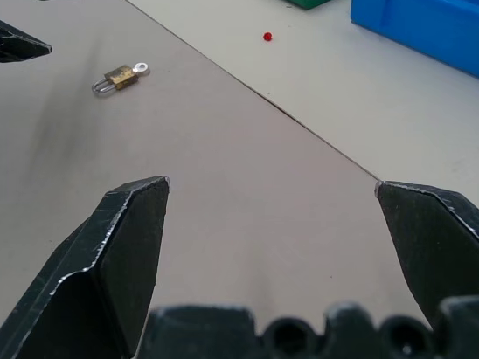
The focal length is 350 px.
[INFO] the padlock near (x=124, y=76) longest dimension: 6.2 centimetres
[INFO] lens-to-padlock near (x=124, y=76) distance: 33.3 centimetres
